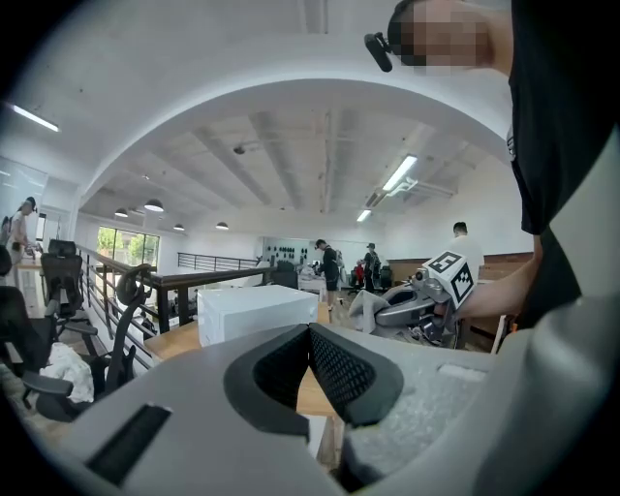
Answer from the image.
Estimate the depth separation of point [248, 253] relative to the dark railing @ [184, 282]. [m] From the camera, point [248, 253] is more distant than the dark railing @ [184, 282] by 5.01 meters.
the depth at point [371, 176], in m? The distance between the lens and point [371, 176] is 3.55 meters.
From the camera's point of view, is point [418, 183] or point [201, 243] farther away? Of point [201, 243] and point [418, 183], the one farther from the camera is point [201, 243].
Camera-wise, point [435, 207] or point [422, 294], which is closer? Looking at point [435, 207] and point [422, 294], what sits nearer the lens is point [422, 294].
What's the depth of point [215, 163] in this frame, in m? The z-distance from the camera to point [215, 163] is 3.44 meters.
